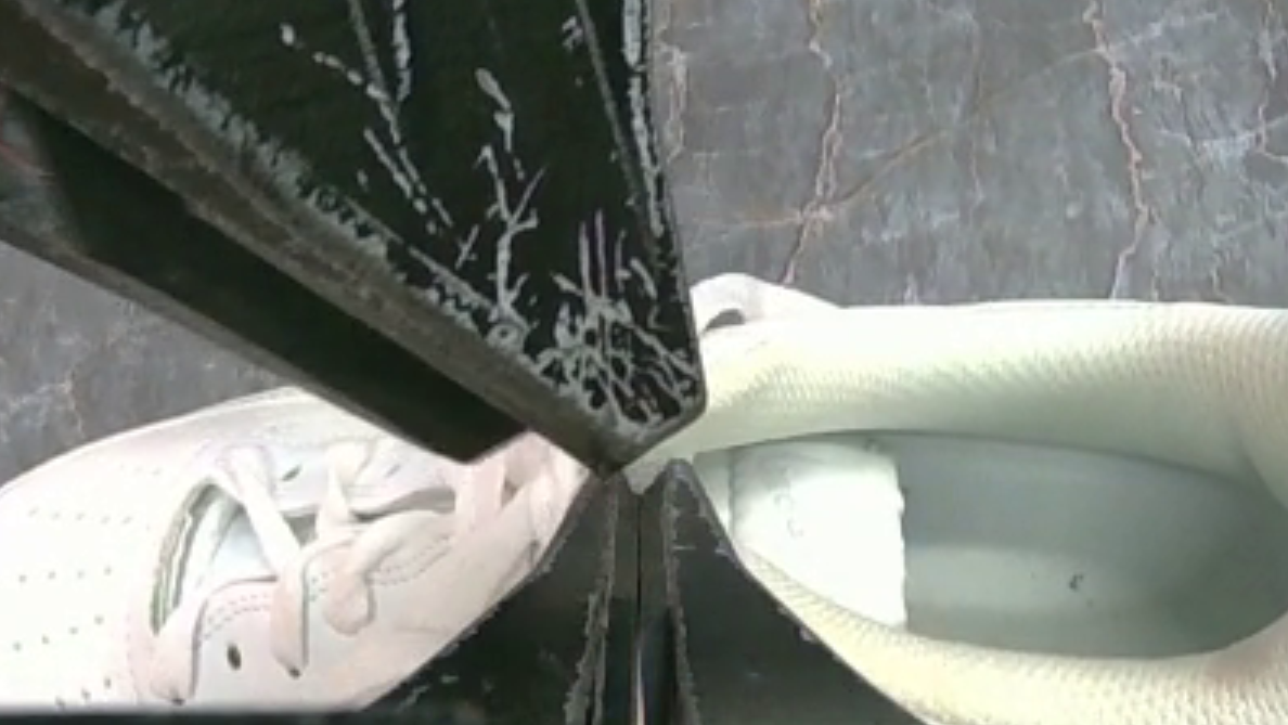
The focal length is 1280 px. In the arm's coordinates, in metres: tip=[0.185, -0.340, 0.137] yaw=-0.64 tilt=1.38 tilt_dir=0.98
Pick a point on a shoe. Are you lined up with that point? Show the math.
Shoe: at (1065, 521)
Where the gripper would land, going straight down: (645, 492)
Offset right in the picture ~ 0.052 m
Offset up in the picture ~ 0.022 m (measured parallel to the ground, though from here the point appears below the landing spot)
Picture right, in the arm's axes = (cos(yaw), sin(yaw)) = (cos(-0.64), sin(-0.64)) = (0.802, -0.597)
Picture up, in the arm's axes = (-sin(yaw), cos(yaw)) = (0.597, 0.802)
Move = offset right * picture right + offset up * picture up = 0.052 * (0.802, -0.597) + 0.022 * (0.597, 0.802) = (0.055, -0.013) m
Goal = tip + move = (0.185, -0.340) + (0.055, -0.013) = (0.240, -0.353) m
Distance to move = sqrt(0.055**2 + (-0.013)**2) = 0.057 m
Lined up (within 0.02 m)? 0.057 >= 0.02, so no
